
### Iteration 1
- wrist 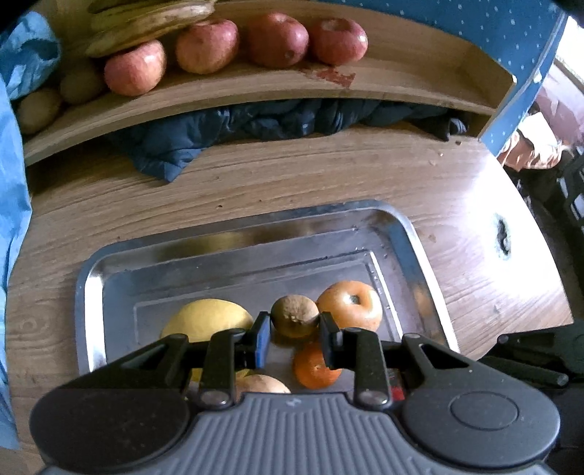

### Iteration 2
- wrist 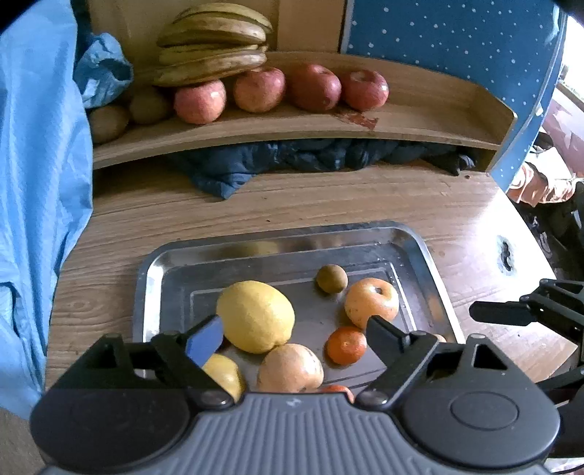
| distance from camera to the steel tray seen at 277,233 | 0.275 metres |
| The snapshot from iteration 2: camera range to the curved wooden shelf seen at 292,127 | 0.298 metres |
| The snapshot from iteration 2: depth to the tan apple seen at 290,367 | 0.175 metres |
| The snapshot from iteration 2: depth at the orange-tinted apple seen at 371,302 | 0.214 metres |
